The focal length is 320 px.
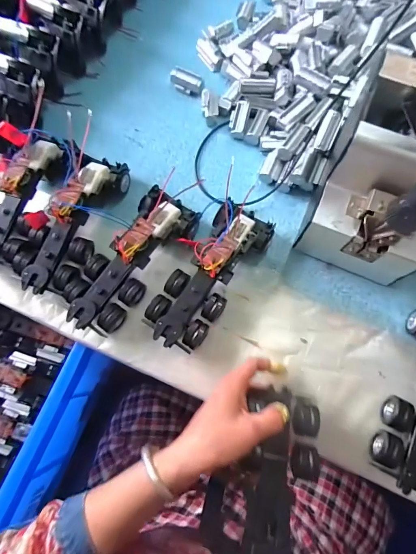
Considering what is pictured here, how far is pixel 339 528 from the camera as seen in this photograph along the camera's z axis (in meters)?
0.419

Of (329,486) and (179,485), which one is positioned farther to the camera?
(329,486)

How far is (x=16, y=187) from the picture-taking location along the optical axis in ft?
1.281

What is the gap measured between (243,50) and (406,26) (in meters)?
0.223

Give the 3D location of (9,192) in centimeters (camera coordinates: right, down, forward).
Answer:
(-24.4, -10.4, 39.4)

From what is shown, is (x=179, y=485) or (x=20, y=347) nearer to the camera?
(x=179, y=485)

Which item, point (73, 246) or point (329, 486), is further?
point (329, 486)

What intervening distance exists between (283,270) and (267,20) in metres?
0.384

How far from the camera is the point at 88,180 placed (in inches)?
16.02

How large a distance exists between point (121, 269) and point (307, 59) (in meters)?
0.387

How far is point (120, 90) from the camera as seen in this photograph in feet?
1.644

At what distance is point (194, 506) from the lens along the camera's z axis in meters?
0.411

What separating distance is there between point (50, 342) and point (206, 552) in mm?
385

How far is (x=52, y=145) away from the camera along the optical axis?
0.440 meters

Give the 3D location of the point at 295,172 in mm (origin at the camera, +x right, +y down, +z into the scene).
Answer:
(112, -133, 411)

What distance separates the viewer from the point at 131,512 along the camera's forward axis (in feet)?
0.952

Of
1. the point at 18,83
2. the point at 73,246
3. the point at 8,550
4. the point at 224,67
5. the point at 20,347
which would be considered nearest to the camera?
the point at 8,550

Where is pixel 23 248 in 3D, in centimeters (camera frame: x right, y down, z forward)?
(-22.4, -3.4, 38.9)

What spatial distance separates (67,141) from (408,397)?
1.665 ft

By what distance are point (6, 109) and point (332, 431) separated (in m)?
0.560

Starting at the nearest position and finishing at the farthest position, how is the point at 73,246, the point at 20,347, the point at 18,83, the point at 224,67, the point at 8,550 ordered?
the point at 8,550 < the point at 73,246 < the point at 18,83 < the point at 224,67 < the point at 20,347

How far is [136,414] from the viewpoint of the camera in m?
0.505

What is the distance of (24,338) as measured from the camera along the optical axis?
0.572m
